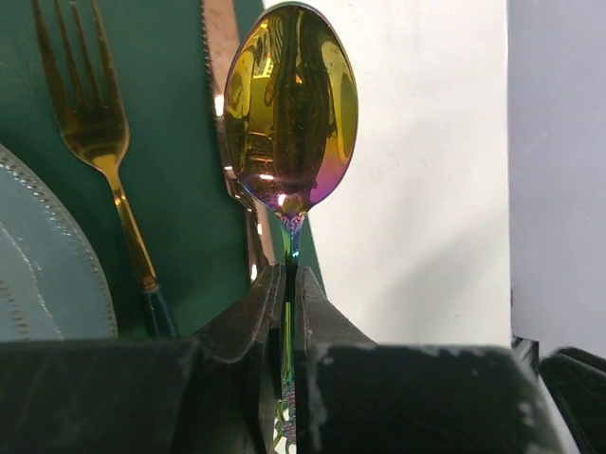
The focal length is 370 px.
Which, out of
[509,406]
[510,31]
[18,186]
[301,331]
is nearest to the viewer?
[509,406]

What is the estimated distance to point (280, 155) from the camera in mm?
119

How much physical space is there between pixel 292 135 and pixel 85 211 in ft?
0.30

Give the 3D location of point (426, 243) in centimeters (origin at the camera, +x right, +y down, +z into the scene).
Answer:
(10.1, 1.3, 30.4)

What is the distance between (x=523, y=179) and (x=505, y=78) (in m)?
0.15

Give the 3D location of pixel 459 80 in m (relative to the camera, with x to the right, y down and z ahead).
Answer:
(0.128, -0.120, 0.301)

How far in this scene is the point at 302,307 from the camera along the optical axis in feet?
0.32

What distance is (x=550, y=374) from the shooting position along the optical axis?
0.16 meters

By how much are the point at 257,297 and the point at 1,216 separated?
0.281 ft

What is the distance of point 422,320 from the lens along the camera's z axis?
317 mm

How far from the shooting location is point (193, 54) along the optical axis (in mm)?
164

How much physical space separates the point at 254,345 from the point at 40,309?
0.10 m

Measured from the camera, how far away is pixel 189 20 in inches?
6.33

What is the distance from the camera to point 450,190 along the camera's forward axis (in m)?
0.32

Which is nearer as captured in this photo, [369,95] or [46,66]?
[46,66]

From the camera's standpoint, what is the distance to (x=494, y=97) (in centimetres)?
34.3

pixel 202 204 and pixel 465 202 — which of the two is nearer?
pixel 202 204

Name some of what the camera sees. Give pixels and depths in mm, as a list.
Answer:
- spoon [295, 105]: 114 mm
